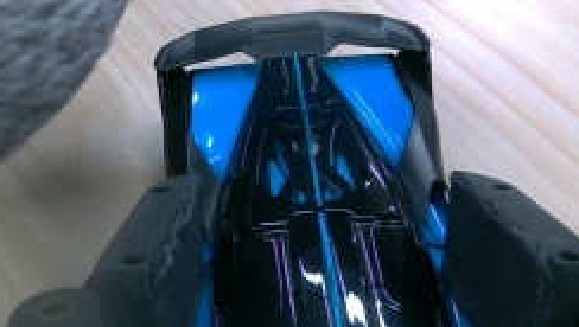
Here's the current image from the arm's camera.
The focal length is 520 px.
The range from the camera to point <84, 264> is 13.2 centimeters.
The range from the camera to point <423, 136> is 10.3 centimeters.
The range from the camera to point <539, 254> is 6.7 centimeters.
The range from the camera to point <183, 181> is 8.9 centimeters.
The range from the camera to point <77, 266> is 13.2 centimeters.
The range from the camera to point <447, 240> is 8.8 centimeters.
